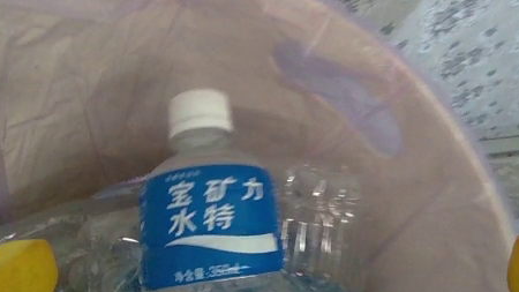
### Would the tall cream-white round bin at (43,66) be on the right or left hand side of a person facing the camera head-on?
right

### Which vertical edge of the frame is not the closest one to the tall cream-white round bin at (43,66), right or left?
right

